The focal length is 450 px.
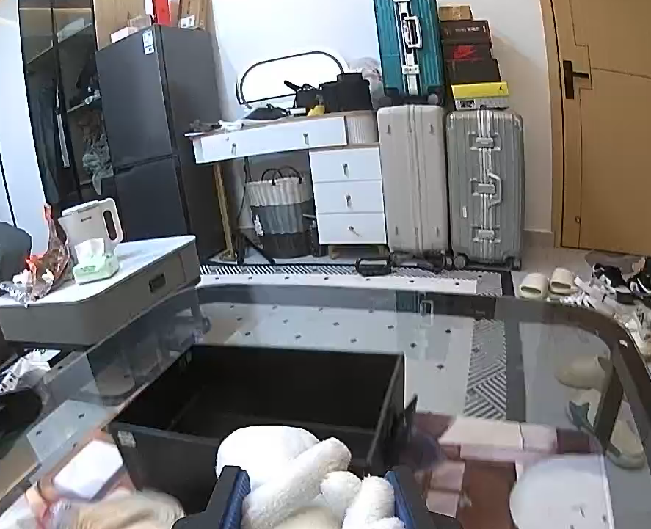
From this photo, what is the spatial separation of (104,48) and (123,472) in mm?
2704

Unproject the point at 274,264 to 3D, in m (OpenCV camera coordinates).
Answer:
(-0.261, -0.002, 2.345)

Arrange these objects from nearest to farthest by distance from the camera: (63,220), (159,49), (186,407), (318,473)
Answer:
1. (318,473)
2. (186,407)
3. (63,220)
4. (159,49)

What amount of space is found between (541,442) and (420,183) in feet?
5.92

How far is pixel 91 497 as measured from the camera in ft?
0.92

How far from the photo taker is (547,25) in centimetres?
196.1

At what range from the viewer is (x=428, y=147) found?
1.95 m

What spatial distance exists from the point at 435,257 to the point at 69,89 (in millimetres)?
2529

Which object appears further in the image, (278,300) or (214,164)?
(214,164)

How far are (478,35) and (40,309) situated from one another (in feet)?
6.90

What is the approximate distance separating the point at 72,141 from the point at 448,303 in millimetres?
2923

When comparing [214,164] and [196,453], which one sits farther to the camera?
[214,164]

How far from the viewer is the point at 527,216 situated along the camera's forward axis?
92.43 inches

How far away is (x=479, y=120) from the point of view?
182.9 cm

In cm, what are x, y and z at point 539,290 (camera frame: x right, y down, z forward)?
(84.3, 6.8, 165.0)

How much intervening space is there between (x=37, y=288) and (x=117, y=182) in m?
1.47

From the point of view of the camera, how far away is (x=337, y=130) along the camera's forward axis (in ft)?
6.80

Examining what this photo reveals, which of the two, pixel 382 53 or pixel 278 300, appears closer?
pixel 278 300

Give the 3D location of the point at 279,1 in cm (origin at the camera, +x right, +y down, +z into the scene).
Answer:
(-25.1, -159.6, 235.6)

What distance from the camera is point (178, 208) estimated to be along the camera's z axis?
2.42 meters

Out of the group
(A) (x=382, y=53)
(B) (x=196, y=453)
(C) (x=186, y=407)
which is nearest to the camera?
(B) (x=196, y=453)

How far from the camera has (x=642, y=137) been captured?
1961mm

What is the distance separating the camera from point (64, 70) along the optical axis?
2.47 m
